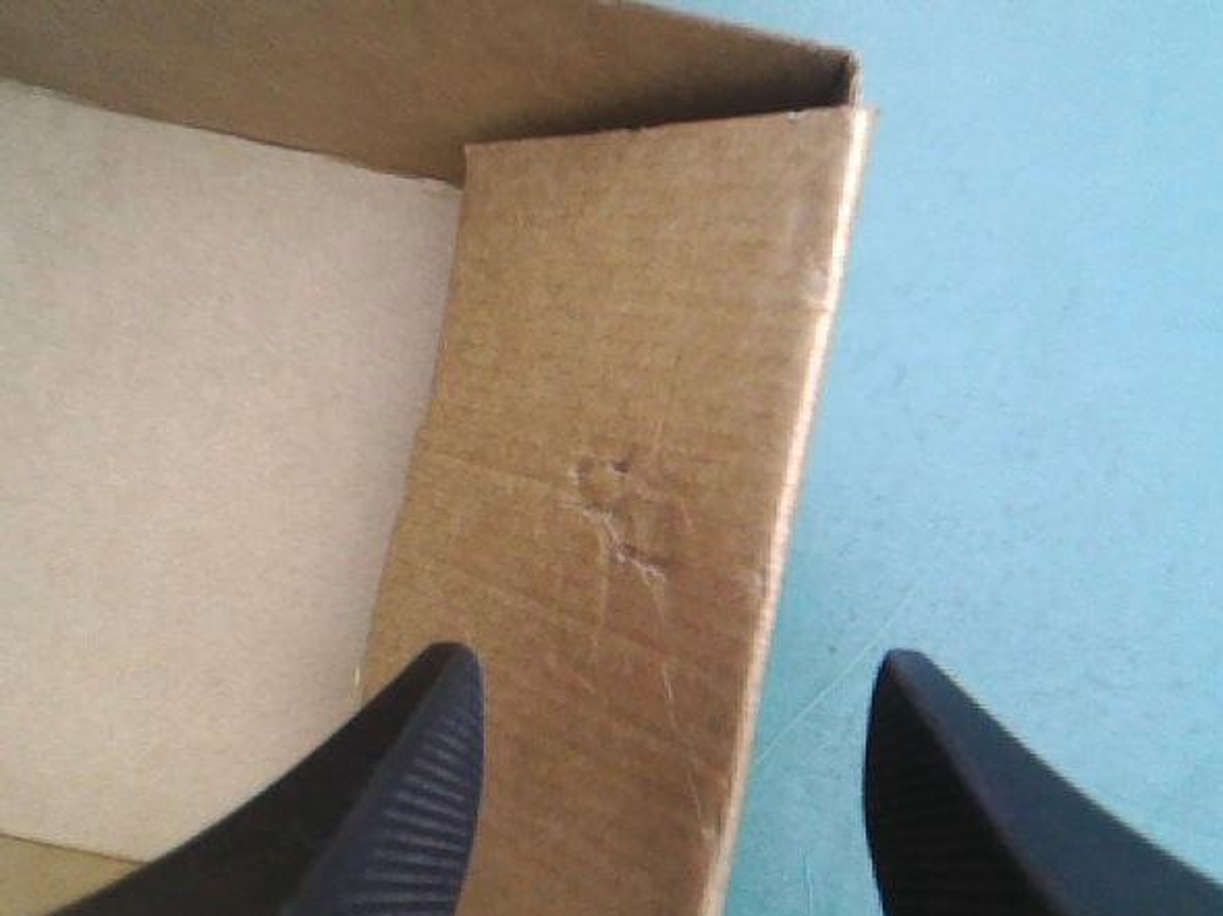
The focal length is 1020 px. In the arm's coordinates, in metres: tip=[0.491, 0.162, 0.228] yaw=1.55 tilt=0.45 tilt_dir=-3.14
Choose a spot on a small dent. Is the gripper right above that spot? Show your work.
Small dent: at (626, 512)
Spot straight below the gripper: (671, 672)
Offset right in the picture ≈ -0.009 m
Offset up in the picture ≈ 0.027 m
Picture right, in the arm's axes = (cos(yaw), sin(yaw)) = (cos(1.55), sin(1.55)) = (0.021, 1.000)
Picture up, in the arm's axes = (-sin(yaw), cos(yaw)) = (-1.000, 0.021)
Move = offset right × picture right + offset up × picture up = -0.009 × (0.021, 1.000) + 0.027 × (-1.000, 0.021) = (-0.027, -0.008) m
Target = tip + move = (0.491, 0.162) + (-0.027, -0.008) = (0.464, 0.154) m
Distance to move = √((-0.027)² + (-0.008)²) = 0.028 m
Lined up (within 0.02 m)? 0.028 ≥ 0.02, so no
